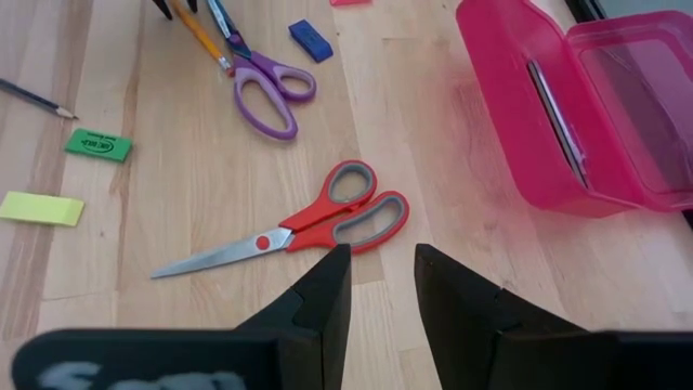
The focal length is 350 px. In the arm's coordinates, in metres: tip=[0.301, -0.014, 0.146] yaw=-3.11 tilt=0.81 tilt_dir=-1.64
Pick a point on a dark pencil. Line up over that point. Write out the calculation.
Dark pencil: pixel (8, 87)
Where the gripper would land: (339, 316)
Gap right in the picture ≈ -0.276 m
Gap up in the picture ≈ 0.174 m
Picture right, in the arm's axes = (cos(yaw), sin(yaw)) = (cos(-3.11), sin(-3.11)) = (-1.000, -0.032)
Picture up, in the arm's axes = (-sin(yaw), cos(yaw)) = (0.032, -1.000)
Move = gap right · picture right + gap up · picture up = -0.276 · (-1.000, -0.032) + 0.174 · (0.032, -1.000) = (0.282, -0.165) m
Goal = tip + move = (0.301, -0.014) + (0.282, -0.165) = (0.583, -0.179) m
Length of the move = √(0.282² + (-0.165)²) = 0.327 m
Lined up before moving (within 0.02 m)? 0.327 ≥ 0.02, so no
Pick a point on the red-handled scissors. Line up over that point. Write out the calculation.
Red-handled scissors: pixel (309, 231)
Where the gripper would land: (339, 316)
Gap right in the picture ≈ -0.024 m
Gap up in the picture ≈ 0.061 m
Picture right, in the arm's axes = (cos(yaw), sin(yaw)) = (cos(-3.11), sin(-3.11)) = (-1.000, -0.032)
Picture up, in the arm's axes = (-sin(yaw), cos(yaw)) = (0.032, -1.000)
Move = gap right · picture right + gap up · picture up = -0.024 · (-1.000, -0.032) + 0.061 · (0.032, -1.000) = (0.026, -0.060) m
Goal = tip + move = (0.301, -0.014) + (0.026, -0.060) = (0.327, -0.074) m
Length of the move = √(0.026² + (-0.060)²) = 0.065 m
Lined up before moving (within 0.02 m)? 0.065 ≥ 0.02, so no
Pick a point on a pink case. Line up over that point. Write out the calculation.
Pink case: pixel (636, 166)
Where the gripper would land: (339, 316)
Gap right in the picture ≈ 0.283 m
Gap up in the picture ≈ 0.139 m
Picture right, in the arm's axes = (cos(yaw), sin(yaw)) = (cos(-3.11), sin(-3.11)) = (-1.000, -0.032)
Picture up, in the arm's axes = (-sin(yaw), cos(yaw)) = (0.032, -1.000)
Move = gap right · picture right + gap up · picture up = 0.283 · (-1.000, -0.032) + 0.139 · (0.032, -1.000) = (-0.279, -0.148) m
Goal = tip + move = (0.301, -0.014) + (-0.279, -0.148) = (0.022, -0.162) m
Length of the move = √((-0.279)² + (-0.148)²) = 0.316 m
Lined up before moving (within 0.02 m)? 0.316 ≥ 0.02, so no
